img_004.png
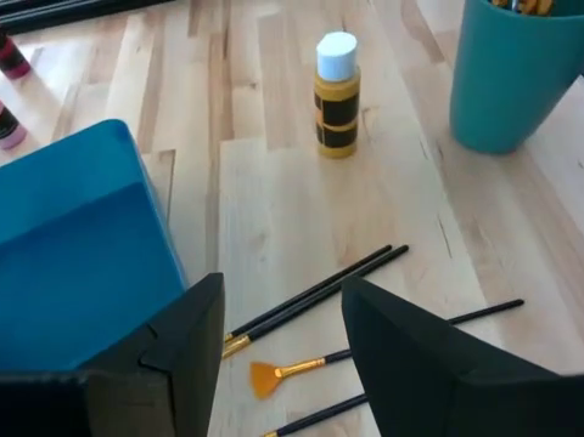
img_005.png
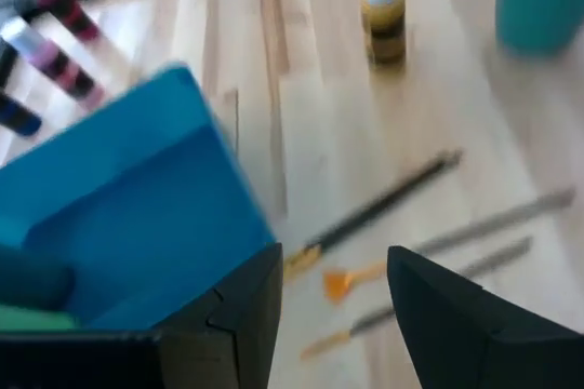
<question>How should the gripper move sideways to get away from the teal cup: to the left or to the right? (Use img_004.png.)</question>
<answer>left</answer>
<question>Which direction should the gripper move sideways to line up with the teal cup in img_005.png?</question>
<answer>right</answer>
